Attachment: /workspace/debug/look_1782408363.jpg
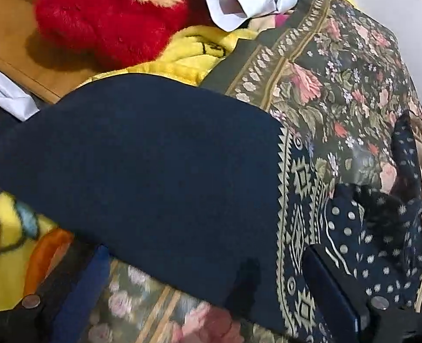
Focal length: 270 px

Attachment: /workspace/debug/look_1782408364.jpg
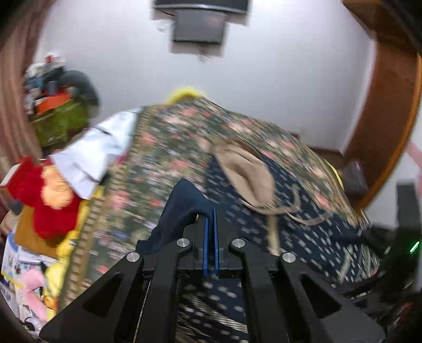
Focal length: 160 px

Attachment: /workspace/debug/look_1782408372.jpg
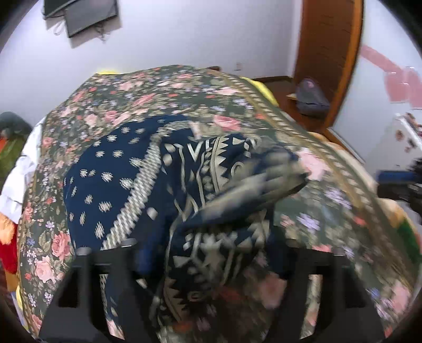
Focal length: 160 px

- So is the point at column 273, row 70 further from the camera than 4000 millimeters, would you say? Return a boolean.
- False
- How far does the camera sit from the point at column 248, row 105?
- 344 millimeters or so.
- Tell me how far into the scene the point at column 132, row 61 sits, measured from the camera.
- Approximately 980 millimeters.
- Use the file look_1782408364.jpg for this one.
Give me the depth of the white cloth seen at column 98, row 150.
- Approximately 436 millimeters.
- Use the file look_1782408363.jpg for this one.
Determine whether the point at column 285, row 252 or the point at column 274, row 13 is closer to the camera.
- The point at column 285, row 252, it seems.
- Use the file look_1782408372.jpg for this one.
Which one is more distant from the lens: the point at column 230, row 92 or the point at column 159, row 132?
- The point at column 230, row 92 sits farther back.
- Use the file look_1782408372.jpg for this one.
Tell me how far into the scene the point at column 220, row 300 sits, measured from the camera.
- Around 126 millimeters.
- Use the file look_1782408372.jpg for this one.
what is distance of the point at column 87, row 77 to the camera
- About 852 millimeters from the camera.
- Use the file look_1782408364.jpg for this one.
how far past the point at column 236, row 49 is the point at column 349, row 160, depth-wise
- Roughly 554 millimeters.
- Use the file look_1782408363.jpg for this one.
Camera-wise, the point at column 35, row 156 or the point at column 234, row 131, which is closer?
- It looks like the point at column 35, row 156 is nearer.
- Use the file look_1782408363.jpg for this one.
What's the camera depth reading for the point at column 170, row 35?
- 281 millimeters from the camera.
